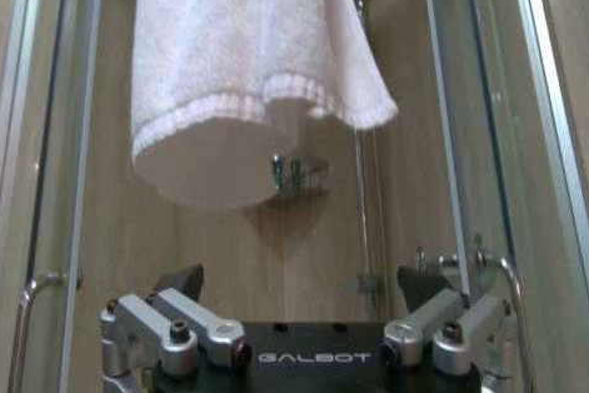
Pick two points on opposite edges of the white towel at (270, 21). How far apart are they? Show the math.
Physical size ~ 21.0 cm
Endpoints: (136, 21), (358, 21)
Apparent size = 358 - 136 = 222 px
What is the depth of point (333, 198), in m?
1.28
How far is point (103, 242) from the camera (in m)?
1.02
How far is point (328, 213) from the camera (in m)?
1.29
